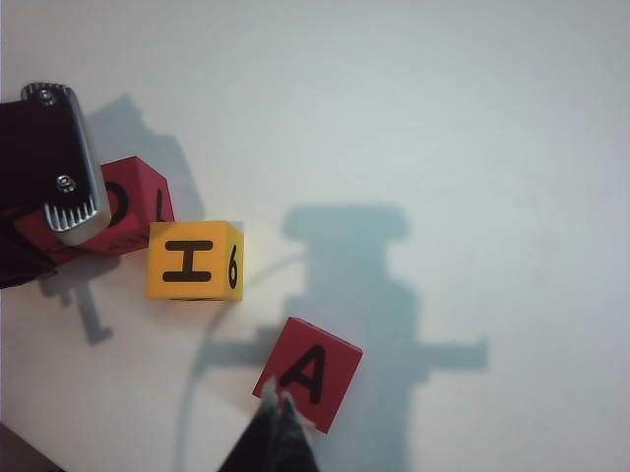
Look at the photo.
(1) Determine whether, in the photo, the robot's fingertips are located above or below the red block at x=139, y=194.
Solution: below
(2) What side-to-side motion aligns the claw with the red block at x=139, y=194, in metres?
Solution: left 0.115 metres
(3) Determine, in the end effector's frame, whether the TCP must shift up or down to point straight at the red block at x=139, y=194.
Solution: down
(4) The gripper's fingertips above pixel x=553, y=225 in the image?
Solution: no
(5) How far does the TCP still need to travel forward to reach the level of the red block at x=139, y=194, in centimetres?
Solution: 20.2 centimetres
